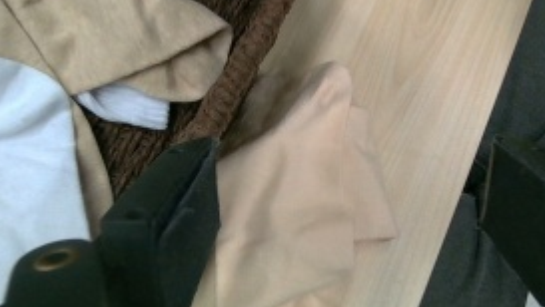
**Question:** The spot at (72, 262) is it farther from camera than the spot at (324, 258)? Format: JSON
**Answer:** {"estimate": false}

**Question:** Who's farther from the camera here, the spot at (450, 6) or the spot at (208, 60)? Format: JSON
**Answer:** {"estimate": "spot at (450, 6)"}

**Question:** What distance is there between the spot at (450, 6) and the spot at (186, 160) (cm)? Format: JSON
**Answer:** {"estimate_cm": 26.5}

